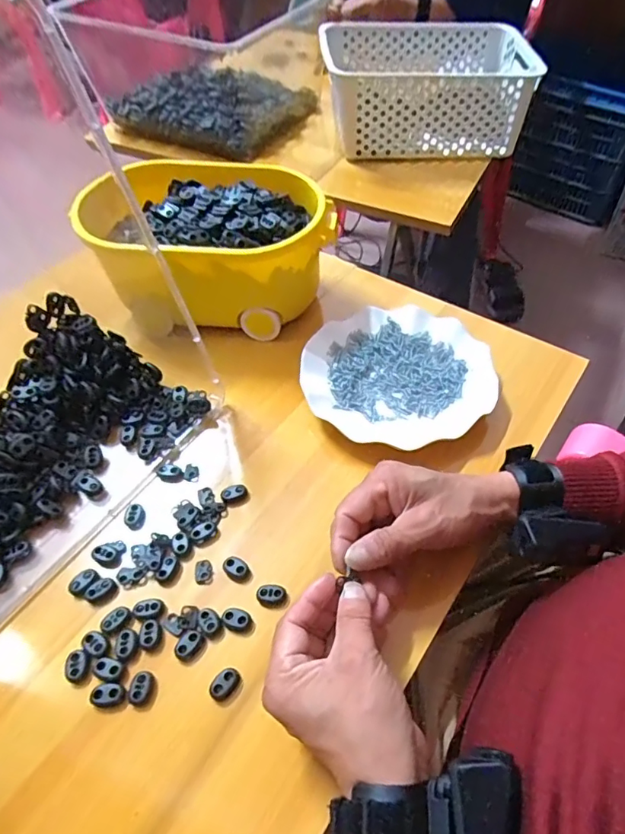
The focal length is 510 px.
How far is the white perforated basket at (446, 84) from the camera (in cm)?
79.2
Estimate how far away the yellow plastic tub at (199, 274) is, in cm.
53.6
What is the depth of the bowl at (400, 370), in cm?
49.8
